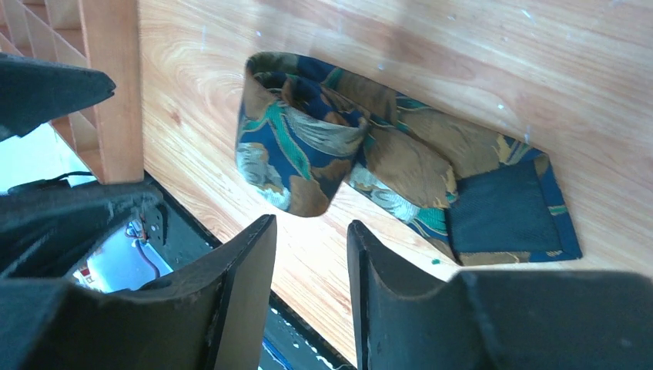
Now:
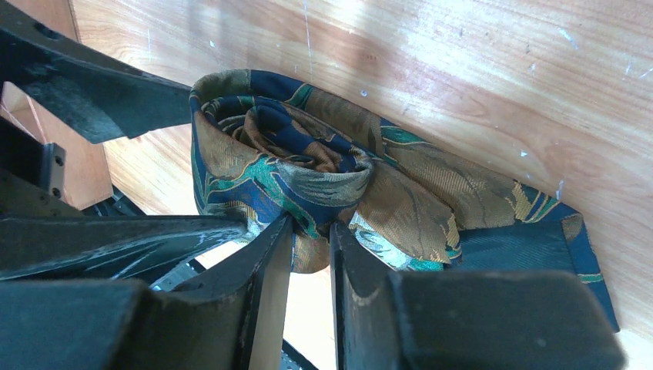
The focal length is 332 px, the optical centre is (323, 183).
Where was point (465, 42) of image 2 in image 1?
[458, 23]
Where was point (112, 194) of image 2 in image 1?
[142, 179]
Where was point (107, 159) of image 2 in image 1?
[144, 144]
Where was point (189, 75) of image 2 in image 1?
[235, 60]
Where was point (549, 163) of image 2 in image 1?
[519, 112]
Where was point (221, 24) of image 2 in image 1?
[269, 17]
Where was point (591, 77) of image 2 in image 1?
[544, 43]
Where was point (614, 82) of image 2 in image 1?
[560, 46]
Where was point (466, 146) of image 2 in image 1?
[458, 104]
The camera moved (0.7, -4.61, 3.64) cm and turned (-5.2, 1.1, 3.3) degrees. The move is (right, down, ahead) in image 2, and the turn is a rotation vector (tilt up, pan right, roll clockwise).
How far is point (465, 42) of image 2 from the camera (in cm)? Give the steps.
Match in image 1: (458, 23)
Lens distortion: small
Corrected for the turn = (458, 23) rotated by (5.2, -1.1, -3.3) degrees = (447, -22)
Parallax in y = -22 − 42 = -64 px
Pixels from centre = -22 − 183 = -205 px
Depth = (focal length × move down − pixels from centre × move ahead) ÷ parallax = (332 × (-4.61) − (-205) × 3.64) ÷ (-64) = (-1530.52 − (-746.2)) ÷ (-64) = -784.32 ÷ (-64) = 12.3 cm
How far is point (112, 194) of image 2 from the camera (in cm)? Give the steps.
Match in image 1: (142, 179)
Lens distortion: small
Corrected for the turn = (142, 179) rotated by (5.2, -1.1, -3.3) degrees = (132, 159)
Parallax in y = 159 − 194 = -35 px
Pixels from centre = 159 − 183 = -24 px
Depth = (focal length × move down − pixels from centre × move ahead) ÷ parallax = (332 × (-4.61) − (-24) × 3.64) ÷ (-35) = (-1530.52 − (-87.36)) ÷ (-35) = -1443.16 ÷ (-35) = 41.2 cm
